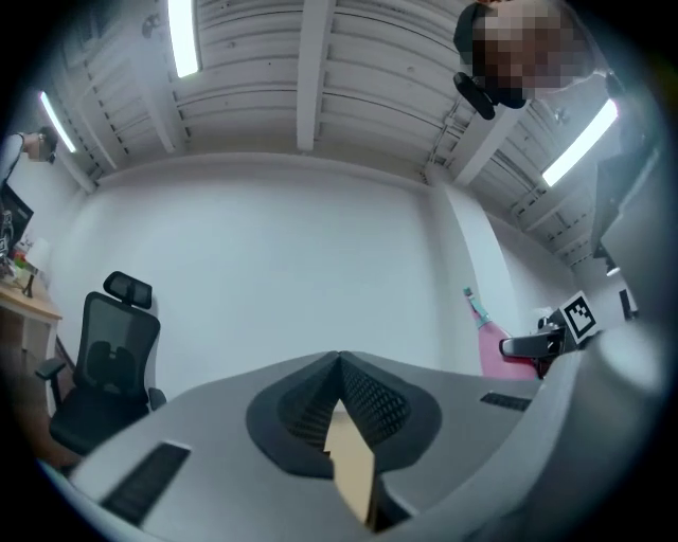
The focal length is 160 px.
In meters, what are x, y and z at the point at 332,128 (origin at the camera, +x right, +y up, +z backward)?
(-0.139, 2.106, -1.894)

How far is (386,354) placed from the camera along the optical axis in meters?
1.217

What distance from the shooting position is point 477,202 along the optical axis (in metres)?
1.839

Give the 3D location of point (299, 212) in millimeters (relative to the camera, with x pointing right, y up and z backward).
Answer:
(-439, 613, -1576)

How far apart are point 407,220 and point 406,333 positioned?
1.318m

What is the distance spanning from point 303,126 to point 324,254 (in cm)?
168.7

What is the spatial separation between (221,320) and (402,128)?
3129 millimetres

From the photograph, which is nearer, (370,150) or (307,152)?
(307,152)

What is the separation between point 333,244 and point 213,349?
52.80 inches

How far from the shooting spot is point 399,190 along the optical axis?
203.7 cm

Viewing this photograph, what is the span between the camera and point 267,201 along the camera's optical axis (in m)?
1.566

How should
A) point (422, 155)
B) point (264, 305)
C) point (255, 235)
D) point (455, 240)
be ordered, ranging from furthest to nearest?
point (422, 155), point (455, 240), point (255, 235), point (264, 305)

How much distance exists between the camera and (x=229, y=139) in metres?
1.826

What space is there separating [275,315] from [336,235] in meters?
0.918

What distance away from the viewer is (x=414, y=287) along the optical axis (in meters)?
1.517

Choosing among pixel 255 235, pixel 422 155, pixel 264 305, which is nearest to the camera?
pixel 264 305

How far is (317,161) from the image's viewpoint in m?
1.856

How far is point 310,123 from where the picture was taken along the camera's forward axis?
1520 millimetres

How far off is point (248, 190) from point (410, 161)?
8.118 ft

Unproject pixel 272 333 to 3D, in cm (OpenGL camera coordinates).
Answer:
(-50.8, -46.7, -108.5)

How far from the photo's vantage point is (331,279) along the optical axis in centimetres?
135.0

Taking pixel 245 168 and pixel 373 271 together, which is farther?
pixel 245 168

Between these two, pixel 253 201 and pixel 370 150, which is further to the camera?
pixel 370 150
